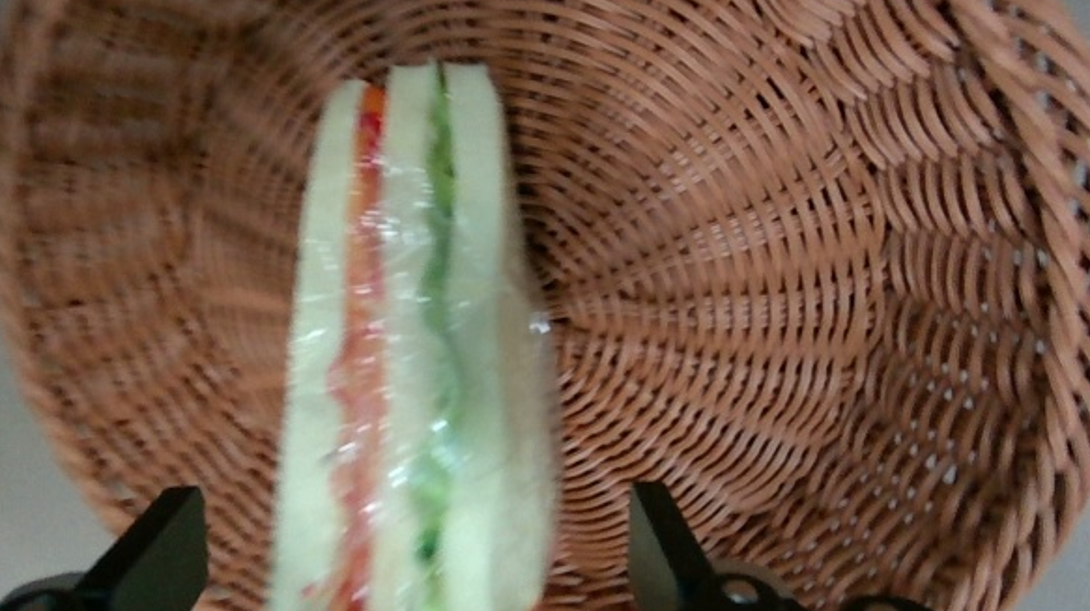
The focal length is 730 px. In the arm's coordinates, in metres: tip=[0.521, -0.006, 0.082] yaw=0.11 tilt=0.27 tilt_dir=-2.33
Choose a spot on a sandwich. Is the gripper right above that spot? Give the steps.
Sandwich: pixel (410, 469)
Where the gripper would land: (461, 486)
Error right in the picture ≈ -0.008 m
Error up in the picture ≈ 0.011 m
Picture right, in the arm's axes = (cos(yaw), sin(yaw)) = (cos(0.11), sin(0.11)) = (0.994, 0.110)
Picture up, in the arm's axes = (-sin(yaw), cos(yaw)) = (-0.110, 0.994)
Move = error right · picture right + error up · picture up = -0.008 · (0.994, 0.110) + 0.011 · (-0.110, 0.994) = (-0.009, 0.010) m
Goal = tip + move = (0.521, -0.006) + (-0.009, 0.010) = (0.512, 0.004) m
Distance to move = √((-0.009)² + 0.010²) = 0.013 m
Lined up (within 0.02 m)? 0.013 < 0.02, so yes
